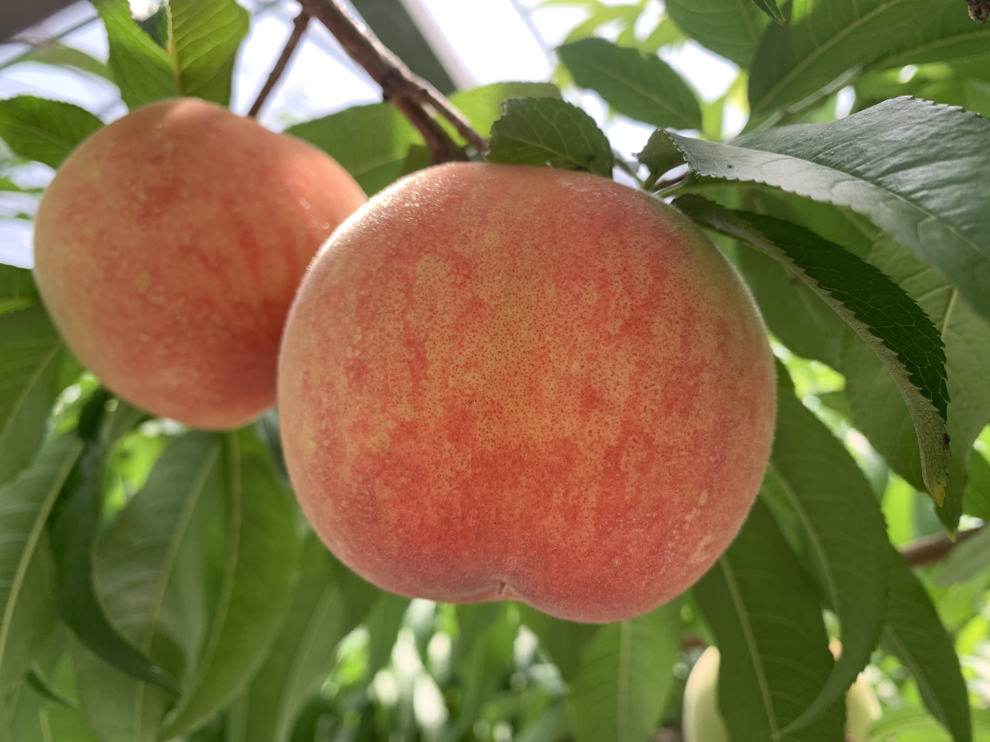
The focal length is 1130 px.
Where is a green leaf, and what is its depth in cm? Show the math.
Location: (830, 535)
Endpoints: (791, 390), (853, 681)
Apparent span = sqrt((853 - 791)^2 + (681 - 390)^2) = 298 px
Physical span ≈ 6.3 cm
Depth = focal length * physical span / apparent span = 1130 * 6.3 / 298 = 23.9 cm
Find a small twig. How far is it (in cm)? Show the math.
Location: (281, 62)
Endpoints: (252, 118), (307, 13)
Apparent span = sqrt((307 - 252)^2 + (118 - 13)^2) = 119 px
Physical span ≈ 2.7 cm
Depth = focal length * physical span / apparent span = 1130 * 2.7 / 119 = 25.6 cm
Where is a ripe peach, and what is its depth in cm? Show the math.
Location: (524, 393)
Endpoints: (286, 337), (765, 448)
Apparent span = sqrt((765 - 286)^2 + (448 - 337)^2) = 492 px
Physical span ≈ 7.7 cm
Depth = focal length * physical span / apparent span = 1130 * 7.7 / 492 = 17.7 cm
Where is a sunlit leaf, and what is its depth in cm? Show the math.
Location: (549, 137)
Endpoints: (492, 125), (611, 150)
Apparent span = sqrt((611 - 492)^2 + (150 - 125)^2) = 122 px
Physical span ≈ 2.2 cm
Depth = focal length * physical span / apparent span = 1130 * 2.2 / 122 = 20.4 cm
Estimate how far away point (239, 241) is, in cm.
22.5
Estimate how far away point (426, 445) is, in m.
0.17
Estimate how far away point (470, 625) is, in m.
0.33
